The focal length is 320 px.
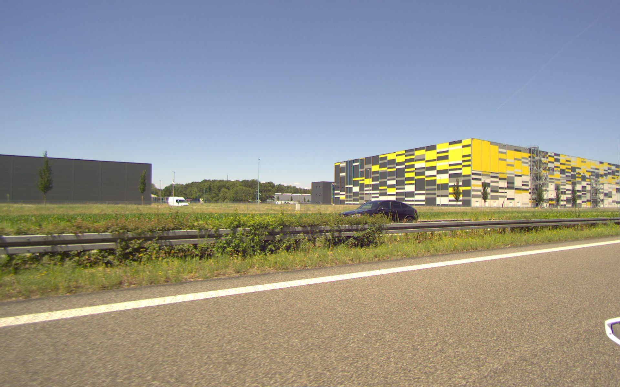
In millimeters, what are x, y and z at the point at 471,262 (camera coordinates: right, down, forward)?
(3641, 1474, 7288)

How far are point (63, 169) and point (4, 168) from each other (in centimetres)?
874

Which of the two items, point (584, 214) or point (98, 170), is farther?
point (98, 170)

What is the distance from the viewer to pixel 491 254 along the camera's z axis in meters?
8.49

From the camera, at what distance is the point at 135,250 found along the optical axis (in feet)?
21.3

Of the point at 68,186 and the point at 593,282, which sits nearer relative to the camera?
the point at 593,282

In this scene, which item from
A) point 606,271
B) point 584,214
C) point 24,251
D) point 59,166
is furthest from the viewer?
point 59,166

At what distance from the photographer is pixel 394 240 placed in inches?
410

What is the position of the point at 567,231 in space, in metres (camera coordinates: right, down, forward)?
(10.93, 1.45, 13.62)

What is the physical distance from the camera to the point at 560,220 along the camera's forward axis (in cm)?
1597

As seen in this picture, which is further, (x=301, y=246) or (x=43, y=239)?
(x=301, y=246)

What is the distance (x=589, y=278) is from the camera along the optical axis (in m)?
6.02

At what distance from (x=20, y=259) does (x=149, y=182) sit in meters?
72.5

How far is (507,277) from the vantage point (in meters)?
6.03

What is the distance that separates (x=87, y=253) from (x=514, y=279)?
856 cm

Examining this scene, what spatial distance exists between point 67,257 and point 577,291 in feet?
29.5

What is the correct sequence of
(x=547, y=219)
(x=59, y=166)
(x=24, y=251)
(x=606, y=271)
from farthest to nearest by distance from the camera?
(x=59, y=166) → (x=547, y=219) → (x=606, y=271) → (x=24, y=251)

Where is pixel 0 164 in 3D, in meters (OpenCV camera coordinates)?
(-57.83, -5.63, 58.94)

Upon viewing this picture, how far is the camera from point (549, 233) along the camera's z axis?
12627 millimetres

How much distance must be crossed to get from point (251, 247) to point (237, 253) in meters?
0.35

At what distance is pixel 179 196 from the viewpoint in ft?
224

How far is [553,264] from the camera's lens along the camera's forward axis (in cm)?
739

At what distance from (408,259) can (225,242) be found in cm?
428
